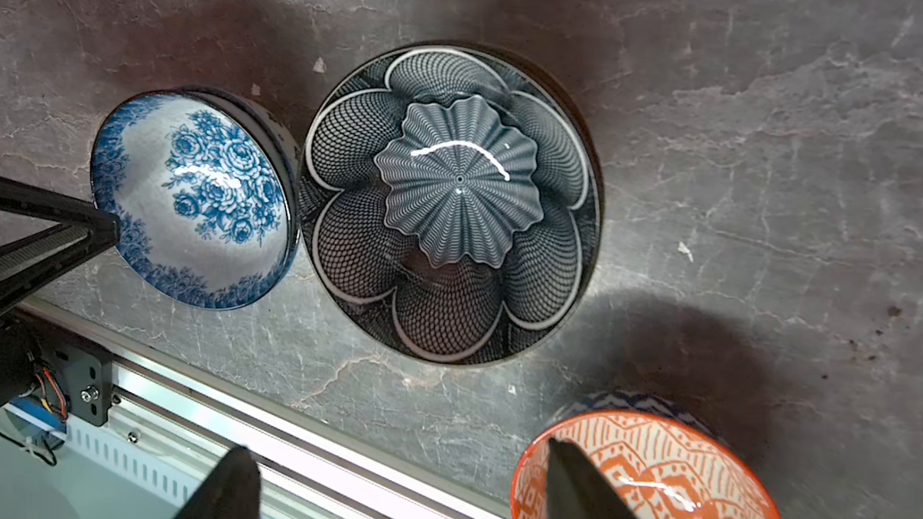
Is the dark scalloped flower bowl at 452,216 rightward of where the gripper currently is? (Y/N)
Y
Horizontally speaking, is the blue-white floral bowl at 192,171 right of the tool tip? (Y/N)
N
What's the remaining forward stroke to the dark scalloped flower bowl at 452,216, in cm?
14.0 cm
